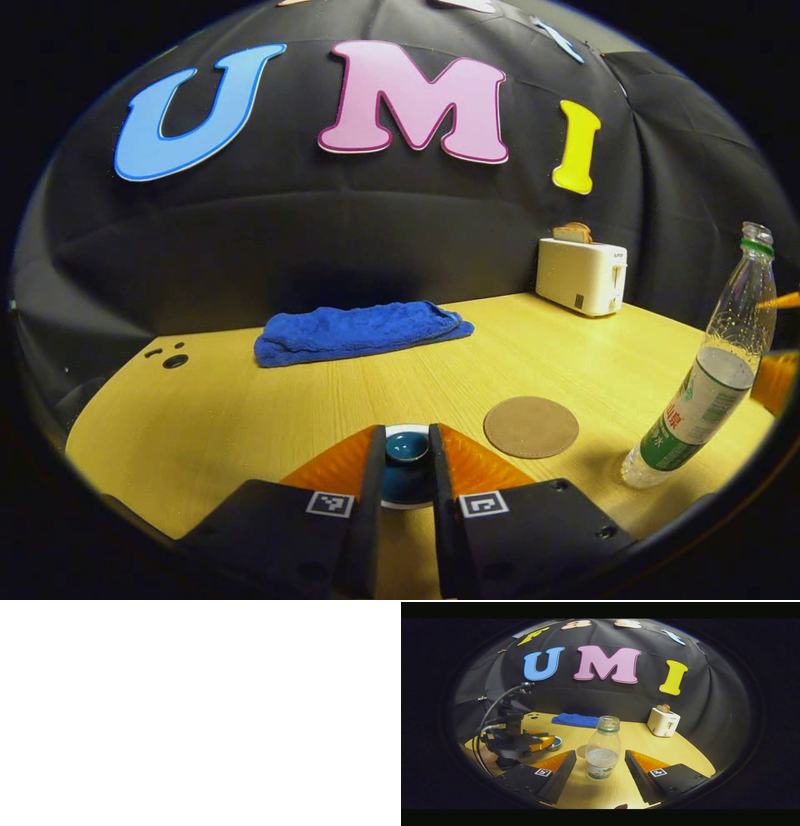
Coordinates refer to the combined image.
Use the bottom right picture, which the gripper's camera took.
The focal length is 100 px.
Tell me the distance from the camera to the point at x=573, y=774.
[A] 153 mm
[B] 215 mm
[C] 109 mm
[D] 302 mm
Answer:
B
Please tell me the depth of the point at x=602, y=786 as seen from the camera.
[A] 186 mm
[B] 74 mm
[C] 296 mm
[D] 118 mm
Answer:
A
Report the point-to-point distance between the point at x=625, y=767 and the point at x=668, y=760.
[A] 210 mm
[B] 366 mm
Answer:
A
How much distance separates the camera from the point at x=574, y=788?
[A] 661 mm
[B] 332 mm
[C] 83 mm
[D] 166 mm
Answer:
D
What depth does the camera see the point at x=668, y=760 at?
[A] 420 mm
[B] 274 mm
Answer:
B
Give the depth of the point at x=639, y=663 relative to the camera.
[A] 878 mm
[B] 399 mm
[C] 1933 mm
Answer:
B
